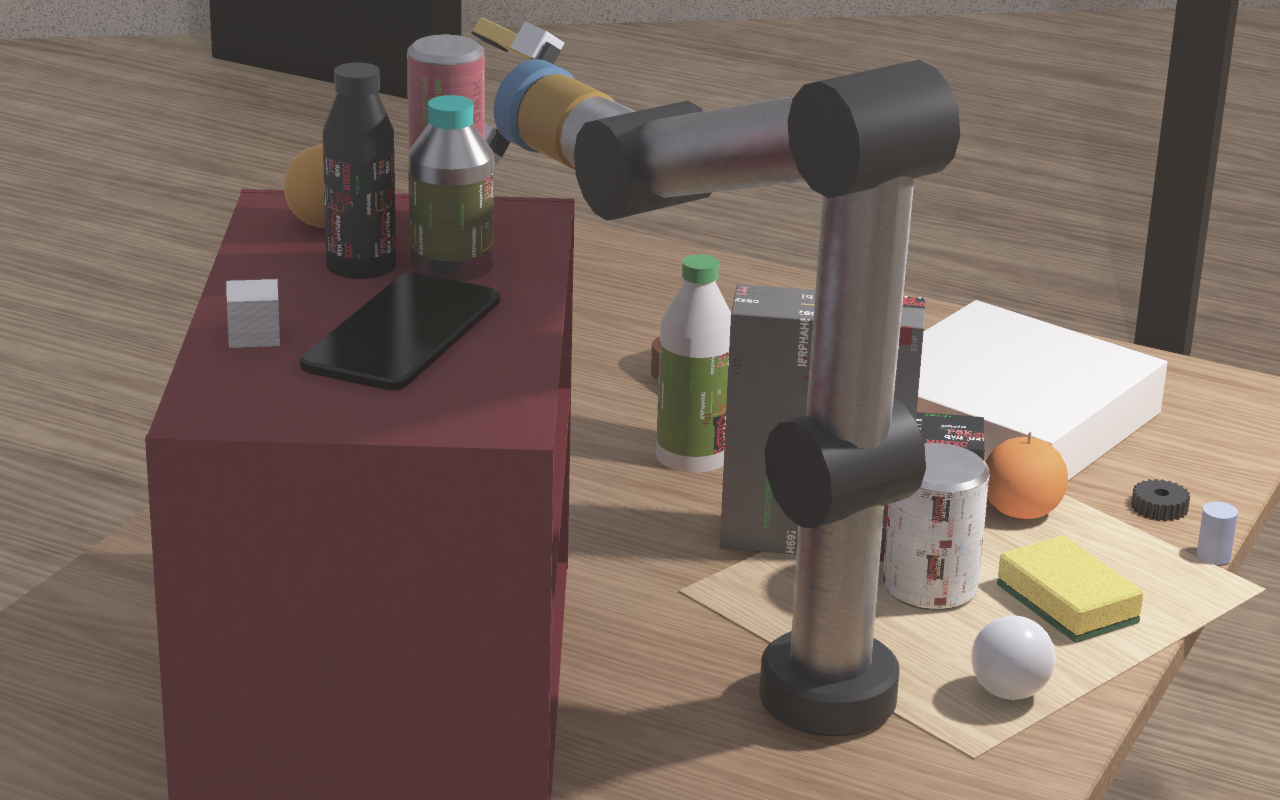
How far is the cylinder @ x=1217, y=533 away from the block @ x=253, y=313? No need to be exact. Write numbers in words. Three feet
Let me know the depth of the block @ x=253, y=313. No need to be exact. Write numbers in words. Five feet
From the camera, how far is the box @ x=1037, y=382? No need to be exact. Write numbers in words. Seven feet
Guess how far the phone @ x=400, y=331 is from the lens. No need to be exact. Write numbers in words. Six feet
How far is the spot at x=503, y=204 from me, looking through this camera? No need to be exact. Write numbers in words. Six feet
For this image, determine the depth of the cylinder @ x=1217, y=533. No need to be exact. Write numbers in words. Seven feet
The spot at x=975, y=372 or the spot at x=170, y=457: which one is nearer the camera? The spot at x=170, y=457
